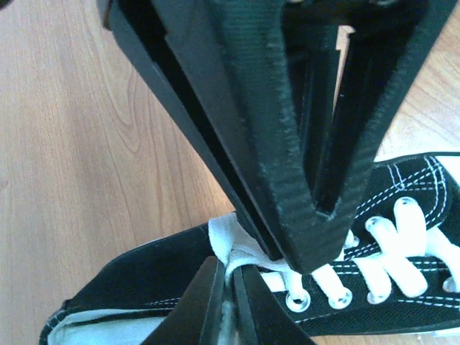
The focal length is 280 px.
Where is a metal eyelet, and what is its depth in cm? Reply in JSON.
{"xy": [297, 307], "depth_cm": 11.3}
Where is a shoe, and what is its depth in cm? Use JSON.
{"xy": [392, 283], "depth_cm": 11.2}
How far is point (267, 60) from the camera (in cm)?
4.2
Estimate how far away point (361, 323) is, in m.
0.126
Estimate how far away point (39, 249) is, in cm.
21.0
